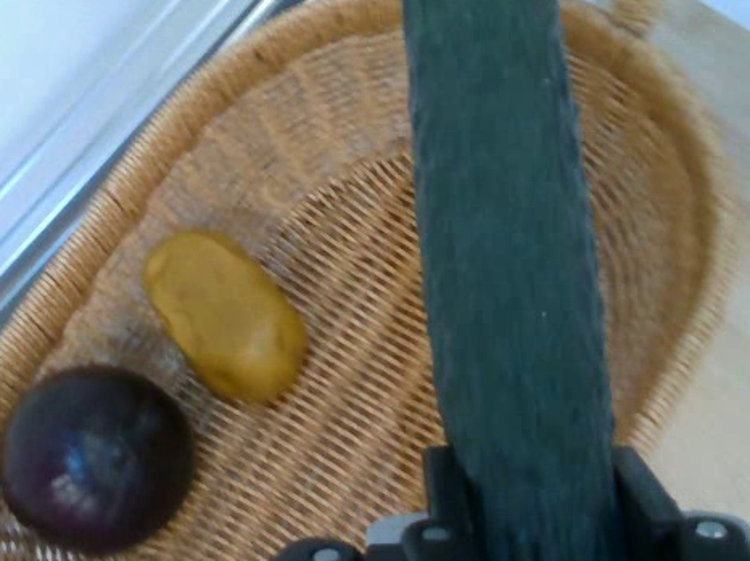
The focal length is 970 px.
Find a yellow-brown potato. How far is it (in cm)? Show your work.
Position in the image: (224, 315)
Edge pixels: (167, 237), (284, 392)
Size in the image = sqrt((284 - 167)^2 + (392 - 237)^2) = 194 px
True size ≈ 8.8 cm
Depth = focal length * true size / size in the image = 970 * 8.8 / 194 = 44.0 cm
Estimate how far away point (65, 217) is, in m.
0.540
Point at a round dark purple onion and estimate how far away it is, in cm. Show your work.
Position in the image: (95, 458)
Edge pixels: (47, 541), (144, 380)
Size in the image = sqrt((144 - 47)^2 + (541 - 380)^2) = 188 px
True size ≈ 7.6 cm
Depth = focal length * true size / size in the image = 970 * 7.6 / 188 = 39.2 cm
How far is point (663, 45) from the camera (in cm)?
47.7
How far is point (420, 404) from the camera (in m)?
0.434
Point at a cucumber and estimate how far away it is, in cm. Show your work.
Position in the image: (506, 272)
Edge pixels: (429, 309), (599, 291)
Size in the image = sqrt((599 - 429)^2 + (309 - 291)^2) = 171 px
True size ≈ 2.9 cm
Depth = focal length * true size / size in the image = 970 * 2.9 / 171 = 16.5 cm
